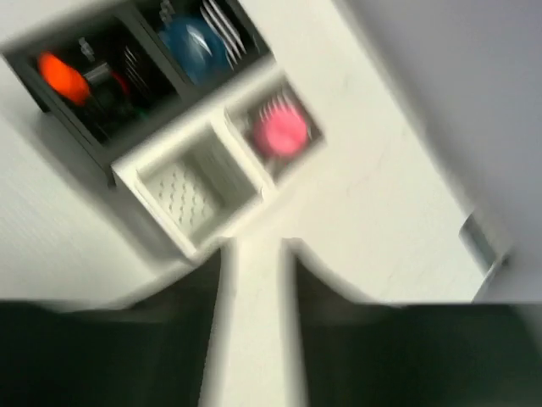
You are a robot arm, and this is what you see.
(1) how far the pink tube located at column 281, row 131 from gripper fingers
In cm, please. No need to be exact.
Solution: approx. 16 centimetres
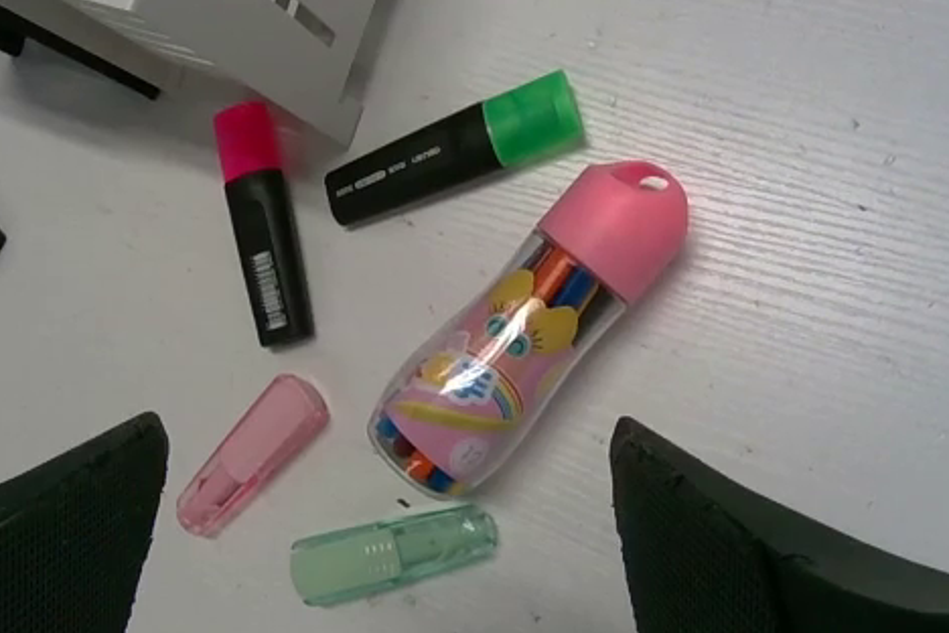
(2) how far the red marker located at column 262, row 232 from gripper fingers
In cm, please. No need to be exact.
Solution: approx. 20 centimetres
